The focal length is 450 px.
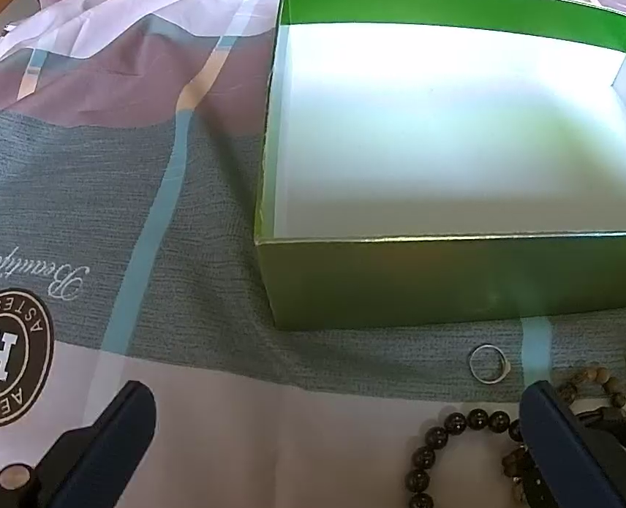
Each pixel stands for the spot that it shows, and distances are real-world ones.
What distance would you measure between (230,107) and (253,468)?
8.77 inches

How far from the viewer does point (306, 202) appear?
0.792 feet

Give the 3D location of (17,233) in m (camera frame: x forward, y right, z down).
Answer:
(0.242, -0.188, -0.013)

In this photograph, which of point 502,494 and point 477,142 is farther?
point 477,142

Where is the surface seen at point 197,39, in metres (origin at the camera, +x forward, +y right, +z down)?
(0.341, -0.099, -0.180)

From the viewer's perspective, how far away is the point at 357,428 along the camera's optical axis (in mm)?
178

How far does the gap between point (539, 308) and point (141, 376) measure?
0.617ft

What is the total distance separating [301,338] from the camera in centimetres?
20.0

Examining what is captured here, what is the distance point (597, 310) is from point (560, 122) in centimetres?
14.8

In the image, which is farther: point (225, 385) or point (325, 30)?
point (325, 30)

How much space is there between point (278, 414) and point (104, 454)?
110mm

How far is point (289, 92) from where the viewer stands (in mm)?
292

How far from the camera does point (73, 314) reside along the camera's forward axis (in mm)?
211

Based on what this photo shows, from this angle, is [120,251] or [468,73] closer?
[120,251]

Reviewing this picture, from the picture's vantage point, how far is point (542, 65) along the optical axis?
0.290 m

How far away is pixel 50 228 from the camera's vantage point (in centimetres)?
24.2

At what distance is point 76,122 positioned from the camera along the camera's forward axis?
28.9 cm
